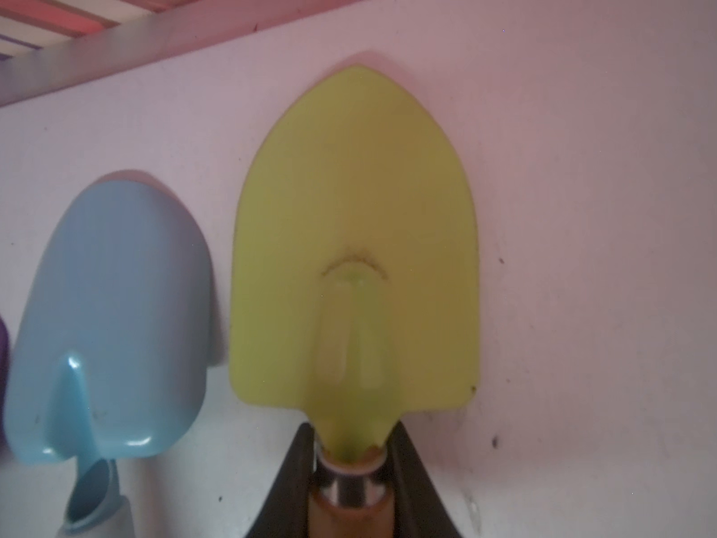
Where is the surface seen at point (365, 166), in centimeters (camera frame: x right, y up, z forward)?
(0.2, 2.9, 9.1)

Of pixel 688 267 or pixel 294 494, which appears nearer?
pixel 294 494

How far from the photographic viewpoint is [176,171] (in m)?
0.108

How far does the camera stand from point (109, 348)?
8.7cm

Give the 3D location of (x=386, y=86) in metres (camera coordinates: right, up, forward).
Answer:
(0.009, 0.053, 0.095)

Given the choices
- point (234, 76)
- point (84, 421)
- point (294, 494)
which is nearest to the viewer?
point (294, 494)

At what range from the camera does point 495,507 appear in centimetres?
9.3

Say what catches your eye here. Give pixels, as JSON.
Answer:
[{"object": "yellow-green shovel", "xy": [352, 232]}]

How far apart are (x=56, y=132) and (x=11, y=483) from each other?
126mm

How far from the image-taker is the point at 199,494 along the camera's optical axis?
102 millimetres

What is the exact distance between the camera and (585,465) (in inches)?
3.59

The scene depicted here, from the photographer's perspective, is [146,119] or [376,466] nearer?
[376,466]

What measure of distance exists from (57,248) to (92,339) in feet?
0.127

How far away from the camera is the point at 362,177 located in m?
0.090

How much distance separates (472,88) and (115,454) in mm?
150

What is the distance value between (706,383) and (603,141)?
2.80 inches

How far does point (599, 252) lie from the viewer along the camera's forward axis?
92mm

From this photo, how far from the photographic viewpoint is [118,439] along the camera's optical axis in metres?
0.084
